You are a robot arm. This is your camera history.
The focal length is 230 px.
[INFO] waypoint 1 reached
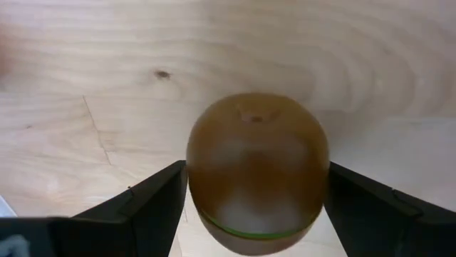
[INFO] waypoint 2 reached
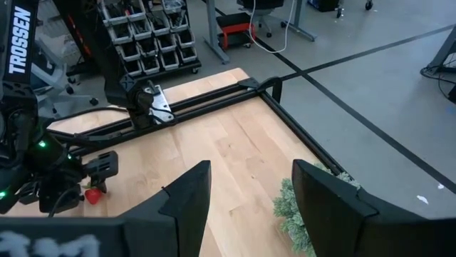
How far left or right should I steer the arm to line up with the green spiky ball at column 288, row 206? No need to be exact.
right 88 mm
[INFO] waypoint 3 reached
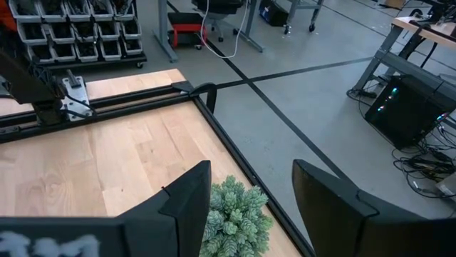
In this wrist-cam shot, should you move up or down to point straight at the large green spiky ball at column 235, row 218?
down
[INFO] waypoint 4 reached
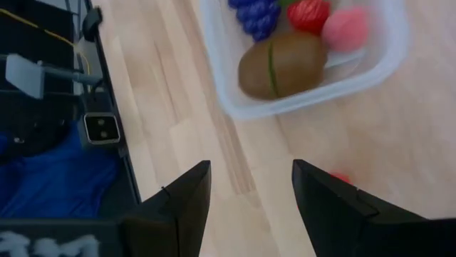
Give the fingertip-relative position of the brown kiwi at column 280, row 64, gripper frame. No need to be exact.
right 26 mm, then up 42 mm, then forward 71 mm
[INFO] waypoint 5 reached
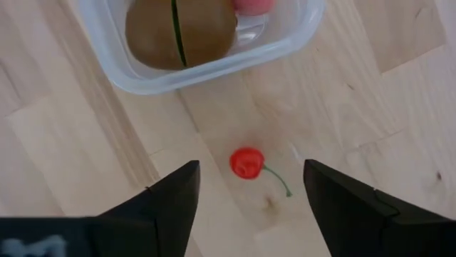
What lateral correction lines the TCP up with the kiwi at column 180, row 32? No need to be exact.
left 38 mm
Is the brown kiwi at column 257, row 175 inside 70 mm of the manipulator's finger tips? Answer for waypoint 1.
yes
